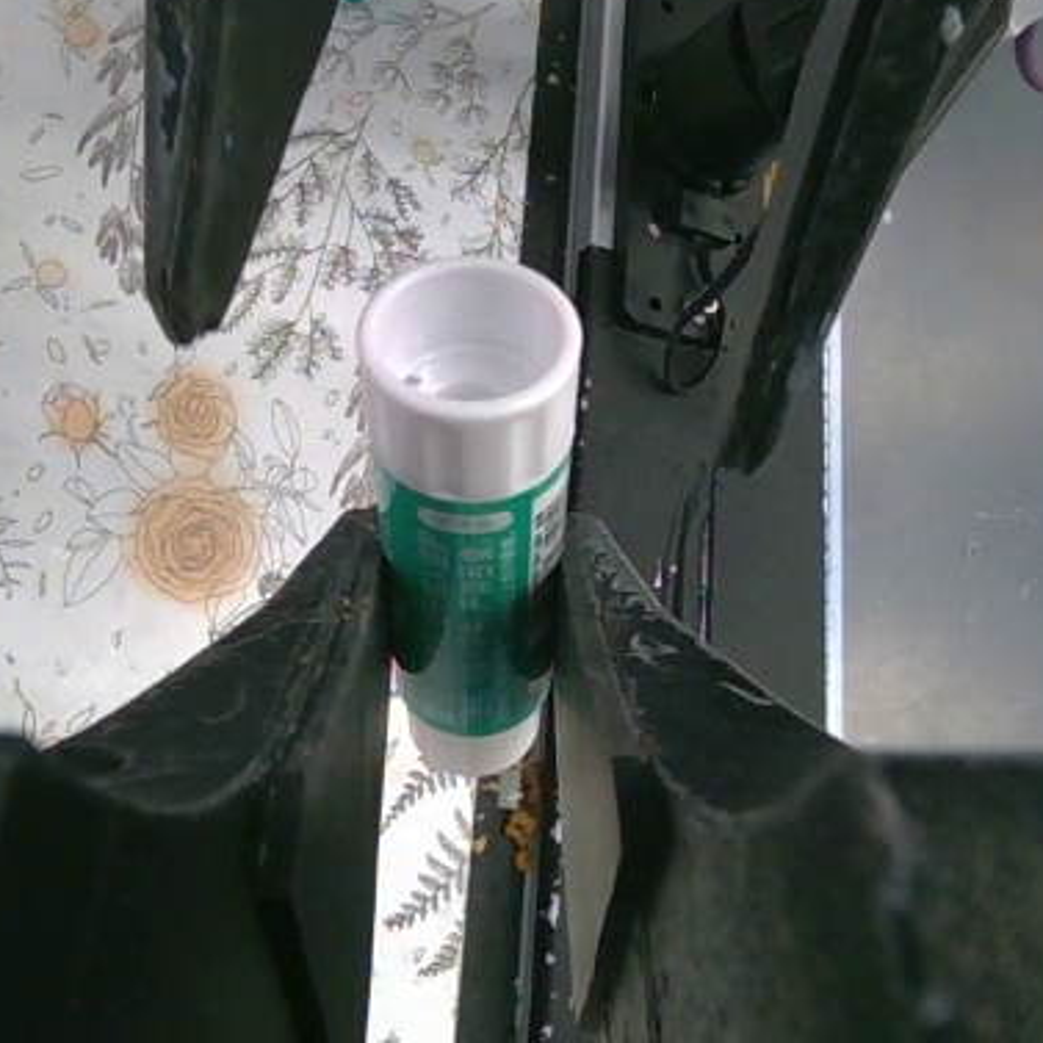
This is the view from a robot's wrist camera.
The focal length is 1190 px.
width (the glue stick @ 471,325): 2cm.
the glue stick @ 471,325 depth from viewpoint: 11cm.
